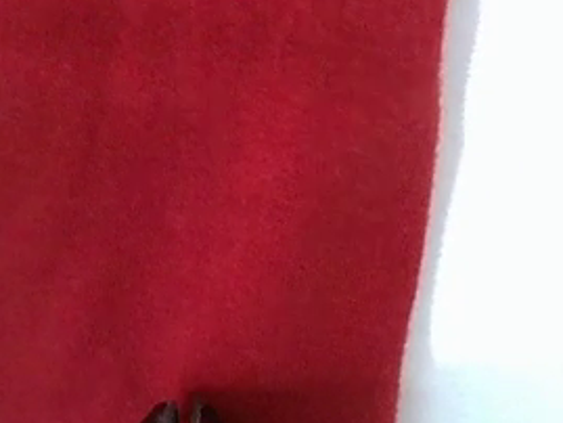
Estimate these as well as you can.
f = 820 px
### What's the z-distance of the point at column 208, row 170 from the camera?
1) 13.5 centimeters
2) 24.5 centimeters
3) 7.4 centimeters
1

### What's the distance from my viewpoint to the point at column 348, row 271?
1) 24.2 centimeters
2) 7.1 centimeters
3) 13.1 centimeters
3

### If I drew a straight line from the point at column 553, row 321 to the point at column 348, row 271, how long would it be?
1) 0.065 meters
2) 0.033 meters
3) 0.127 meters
2

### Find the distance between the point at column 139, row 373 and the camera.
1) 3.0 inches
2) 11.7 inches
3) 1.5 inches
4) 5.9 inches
4

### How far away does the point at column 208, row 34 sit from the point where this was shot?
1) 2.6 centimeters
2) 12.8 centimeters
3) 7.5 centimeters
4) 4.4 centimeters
2

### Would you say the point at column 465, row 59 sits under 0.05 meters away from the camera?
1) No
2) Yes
1

